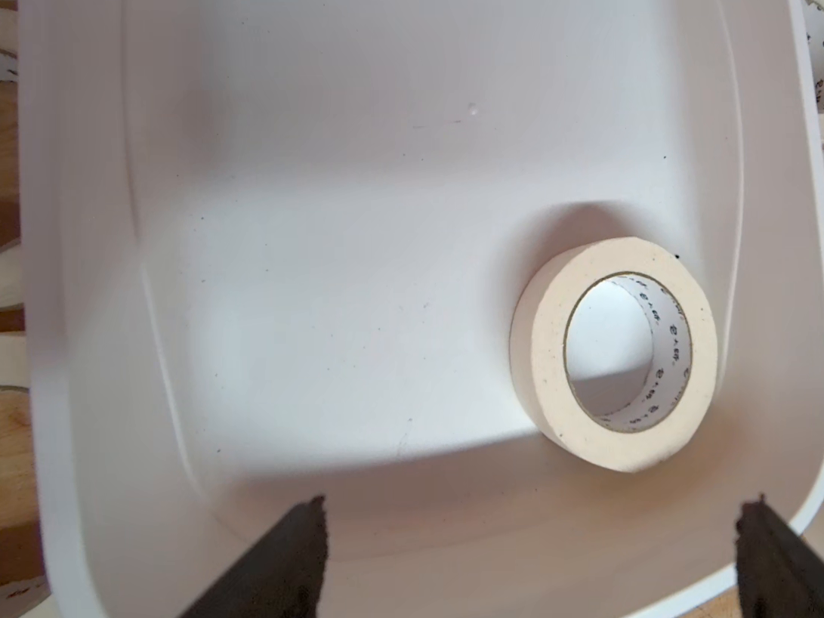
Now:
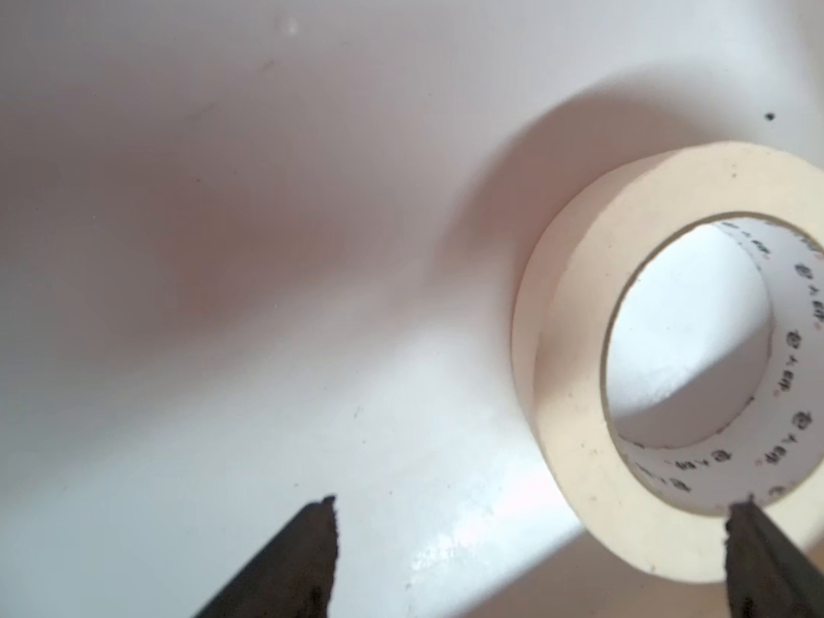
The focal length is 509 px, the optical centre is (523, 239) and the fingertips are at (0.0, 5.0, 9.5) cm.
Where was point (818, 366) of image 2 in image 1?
[668, 382]
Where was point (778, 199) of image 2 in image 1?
[670, 281]
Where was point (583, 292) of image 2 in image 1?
[563, 287]
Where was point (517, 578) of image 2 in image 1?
[473, 448]
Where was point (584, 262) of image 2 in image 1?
[567, 273]
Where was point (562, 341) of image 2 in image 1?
[546, 314]
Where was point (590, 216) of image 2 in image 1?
[574, 254]
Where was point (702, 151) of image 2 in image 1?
[640, 241]
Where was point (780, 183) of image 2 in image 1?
[673, 273]
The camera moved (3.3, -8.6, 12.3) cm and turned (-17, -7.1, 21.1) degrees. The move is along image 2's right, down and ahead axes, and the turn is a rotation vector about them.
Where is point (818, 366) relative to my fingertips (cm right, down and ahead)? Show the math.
Same point in image 1: (668, 382)
Lens distortion: small
Corrected for the turn = (668, 382) rotated by (17, 7.1, -21.1) degrees = (750, 159)
Disparity in y = 159 - 366 = -207 px
Pixels from centre = 159 - 239 = -80 px
Depth = (focal length × move down - pixels from centre × move ahead) / disparity = (509 × (-8.6) - (-80) × 12.3) / (-207) = (-4377.4 - (-984)) / (-207) = -3393.4 / (-207) = 16.4 cm
Right of the camera ≈ 9.5 cm
Down from the camera ≈ 3.8 cm
From the fingertips = (right, down, depth) - fingertips = (9.5, 3.8, 16.4) - (0.0, 5.0, 9.5) = (9.5, -1.2, 6.9) cm
Between the fingers? no
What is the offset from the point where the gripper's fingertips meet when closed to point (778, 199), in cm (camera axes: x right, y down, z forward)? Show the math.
Same point in image 1: (670, 281)
Lens distortion: small
Corrected for the turn = (670, 281) rotated by (17, 7.1, -21.1) degrees = (724, 56)
Disparity in y = 56 - 199 = -143 px
Pixels from centre = 56 - 239 = -183 px
Depth = (focal length × move down - pixels from centre × move ahead) / disparity = (509 × (-8.6) - (-183) × 12.3) / (-143) = (-4377.4 - (-2250.9)) / (-143) = -2126.5 / (-143) = 14.9 cm
Right of the camera = (x - centre x) × depth / focal length = (778 - 523) × 14.9 / 509 = 7.5 cm
Down from the camera = (y - centre y) × depth / focal length = (199 - 239) × 14.9 / 509 = -1.2 cm
From the fingertips = (right, down, depth) - fingertips = (7.5, -1.2, 14.9) - (0.0, 5.0, 9.5) = (7.5, -6.2, 5.4) cm
Between the fingers? no
